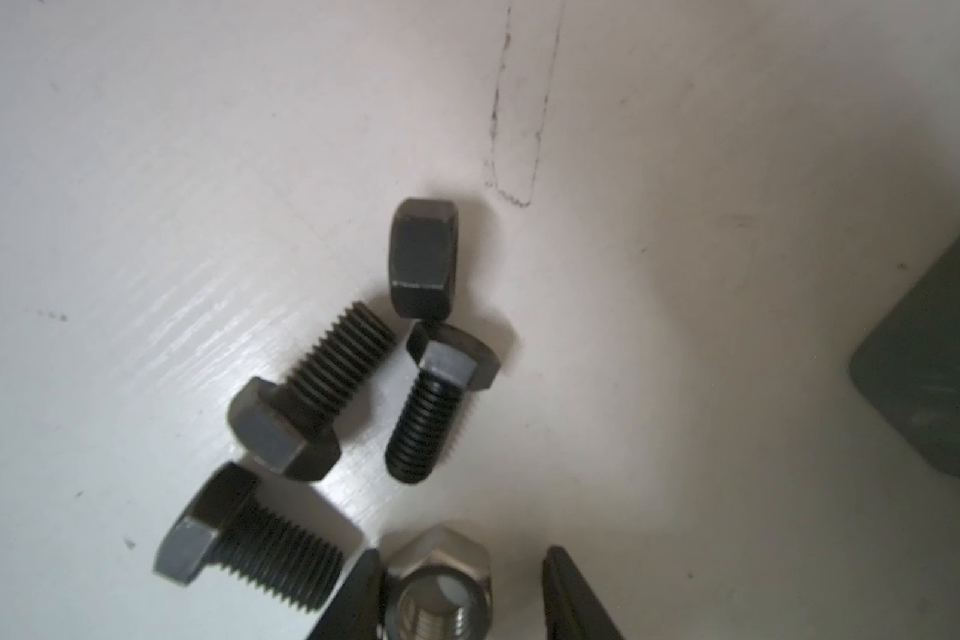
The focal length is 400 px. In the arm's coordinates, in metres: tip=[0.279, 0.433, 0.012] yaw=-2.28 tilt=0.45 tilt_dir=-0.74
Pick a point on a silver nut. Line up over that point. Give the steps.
Silver nut: pixel (439, 605)
Going straight down, the gripper lands at: (458, 578)
Error right in the picture ≈ -0.004 m
Error up in the picture ≈ -0.006 m
Picture right, in the arm's axes = (cos(yaw), sin(yaw)) = (cos(-2.28), sin(-2.28)) = (-0.651, -0.759)
Picture up, in the arm's axes = (-sin(yaw), cos(yaw)) = (0.759, -0.651)
Move = error right · picture right + error up · picture up = -0.004 · (-0.651, -0.759) + (-0.006) · (0.759, -0.651) = (-0.002, 0.007) m
New position = tip + move = (0.279, 0.433) + (-0.002, 0.007) = (0.277, 0.440) m
Length of the move = √((-0.002)² + 0.007²) = 0.007 m
Lined up already (within 0.02 m)? 0.007 < 0.02, so yes
